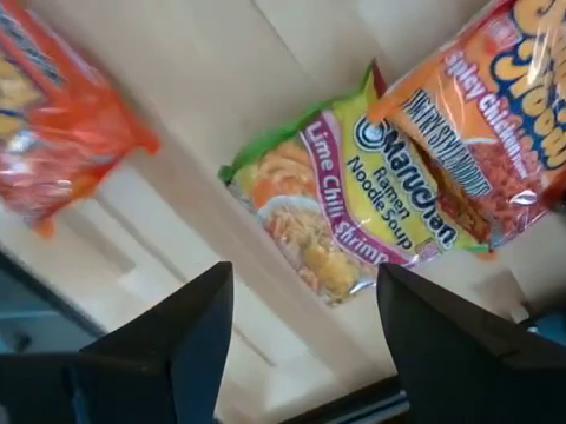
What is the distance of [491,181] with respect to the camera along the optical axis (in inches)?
8.15

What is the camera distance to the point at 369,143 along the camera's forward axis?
21.3 centimetres

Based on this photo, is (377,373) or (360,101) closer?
(360,101)

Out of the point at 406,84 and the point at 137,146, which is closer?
the point at 406,84

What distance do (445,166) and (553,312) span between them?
191mm

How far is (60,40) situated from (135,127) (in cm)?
5.8

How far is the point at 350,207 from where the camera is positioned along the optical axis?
0.229 metres

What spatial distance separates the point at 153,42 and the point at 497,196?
0.714 ft

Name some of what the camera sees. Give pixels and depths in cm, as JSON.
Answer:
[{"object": "spicy chicken packet", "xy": [515, 99], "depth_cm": 18.8}]

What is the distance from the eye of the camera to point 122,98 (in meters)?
0.247

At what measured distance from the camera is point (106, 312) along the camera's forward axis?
33.9cm

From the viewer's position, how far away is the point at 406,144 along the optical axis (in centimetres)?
21.1

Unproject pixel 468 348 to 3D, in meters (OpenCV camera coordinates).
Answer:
(0.032, 0.024, 0.066)

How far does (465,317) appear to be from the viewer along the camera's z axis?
73 mm

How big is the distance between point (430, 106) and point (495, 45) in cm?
3.9

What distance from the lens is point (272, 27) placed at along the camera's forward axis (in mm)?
224

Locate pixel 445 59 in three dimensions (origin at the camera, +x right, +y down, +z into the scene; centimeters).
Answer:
(7.7, -7.3, 18.4)

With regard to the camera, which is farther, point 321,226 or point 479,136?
point 321,226
